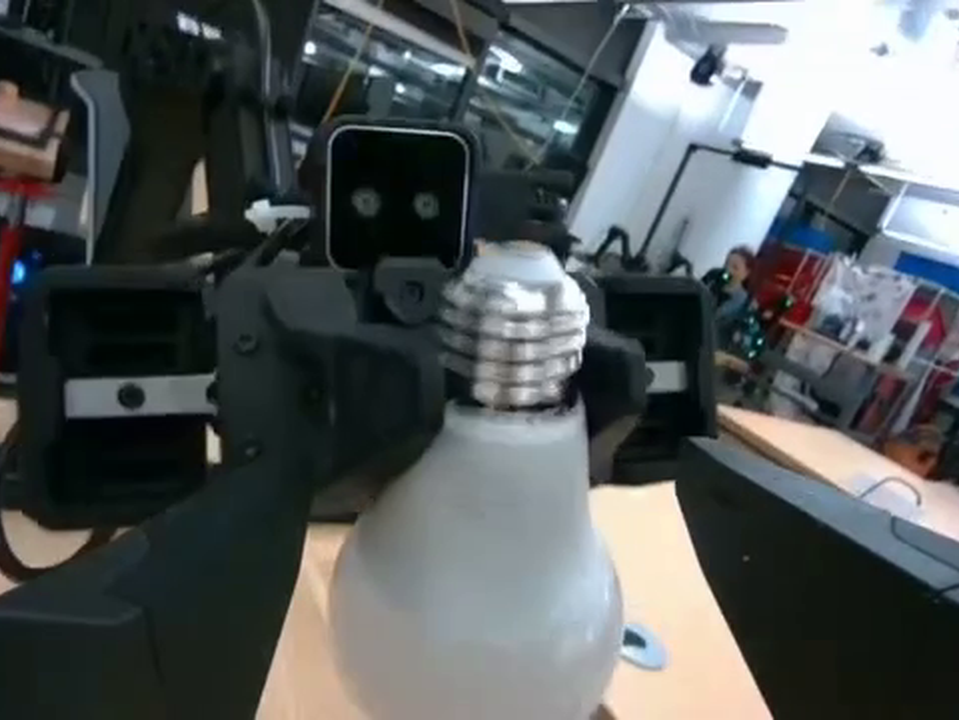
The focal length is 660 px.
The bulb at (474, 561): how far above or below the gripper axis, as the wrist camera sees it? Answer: Down by 1.7 cm.
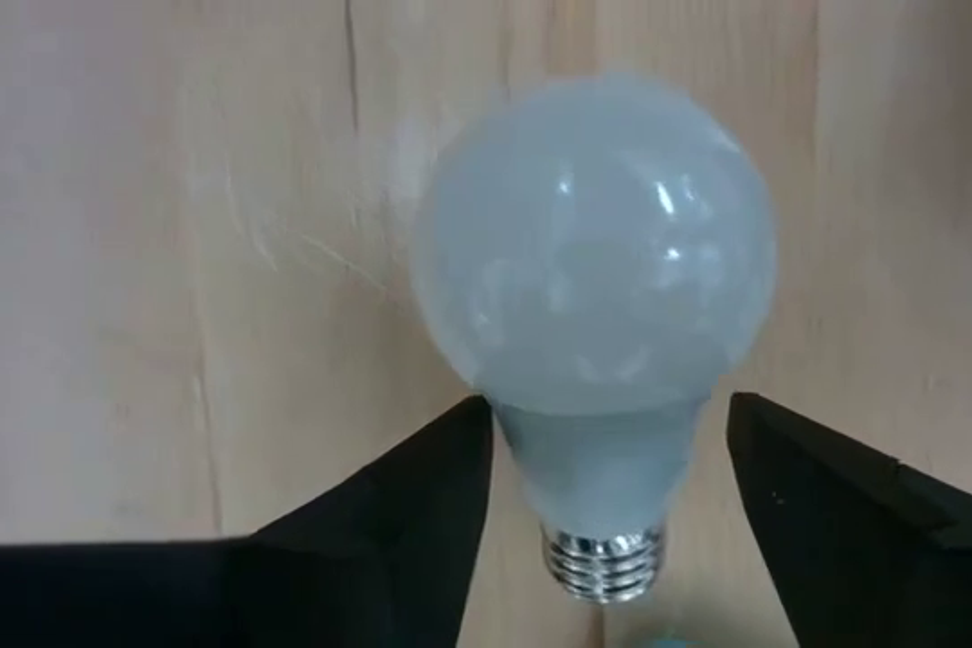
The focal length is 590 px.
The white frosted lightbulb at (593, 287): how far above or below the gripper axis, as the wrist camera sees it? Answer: Up by 2.8 cm.
